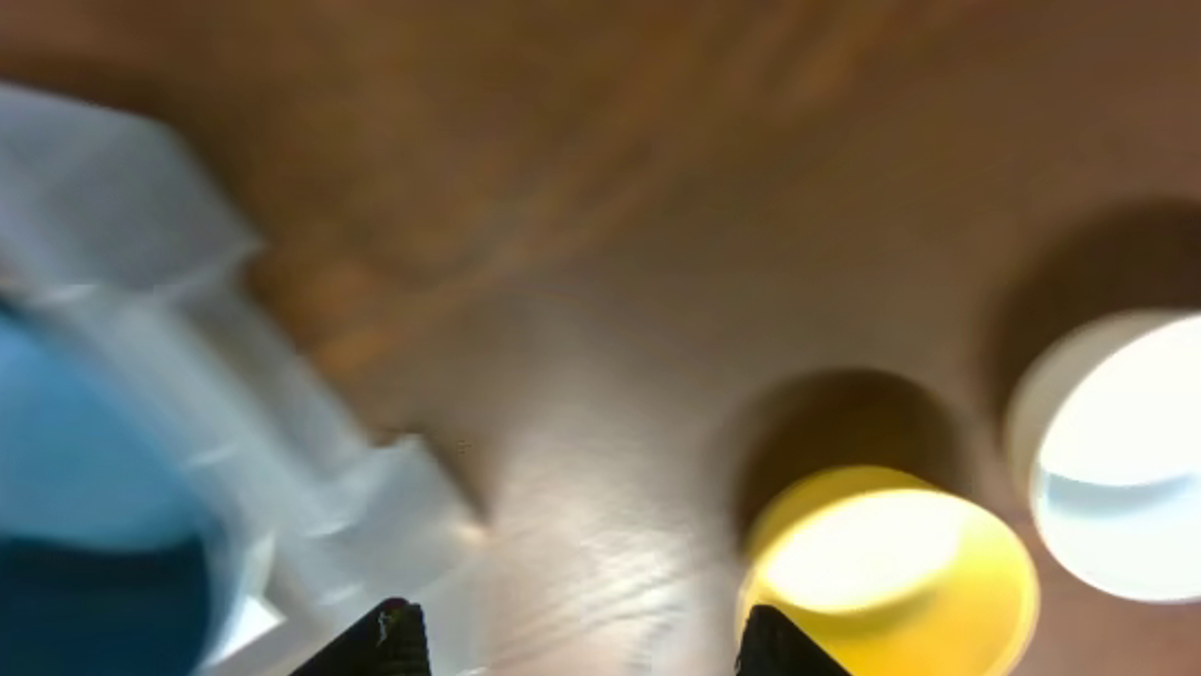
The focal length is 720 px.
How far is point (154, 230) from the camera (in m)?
0.30
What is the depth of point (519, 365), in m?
0.31
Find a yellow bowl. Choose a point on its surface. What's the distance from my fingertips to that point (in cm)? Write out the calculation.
Where the fingertips would meet: at (572, 662), depth ≈ 9.5 cm
Yellow bowl: at (895, 568), depth ≈ 34.0 cm
Forward = object depth - fingertip depth = 34.0 - 9.5 = 24.5 cm
Right of the fingertips ≈ 15.2 cm
Down from the fingertips ≈ 4.6 cm
Straight-line distance = sqrt(forward^2 + right^2 + down^2) = sqrt(24.5^2 + 15.2^2 + 4.6^2) = 29.2 cm
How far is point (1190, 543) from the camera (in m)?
0.32
